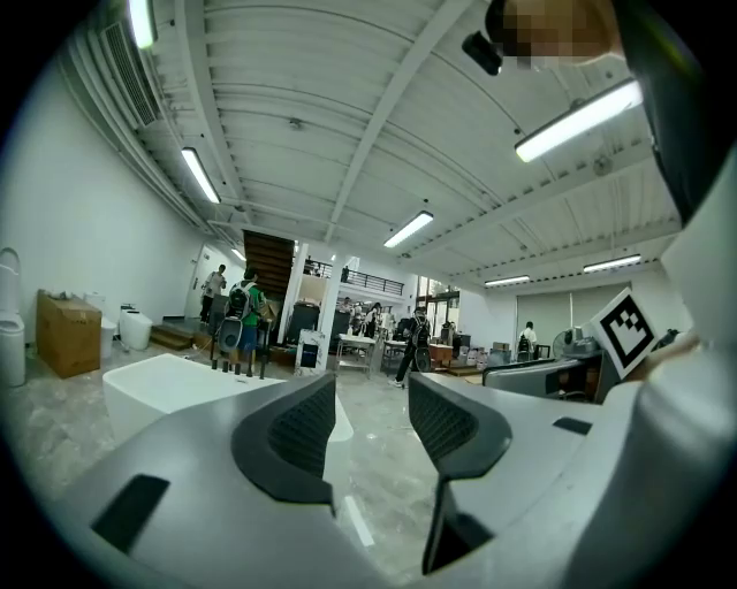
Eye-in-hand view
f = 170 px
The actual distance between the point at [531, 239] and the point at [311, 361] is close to 452 centimetres.
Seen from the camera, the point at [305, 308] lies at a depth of 365 centimetres.
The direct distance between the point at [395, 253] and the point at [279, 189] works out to 291 centimetres.
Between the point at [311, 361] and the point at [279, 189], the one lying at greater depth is the point at [311, 361].
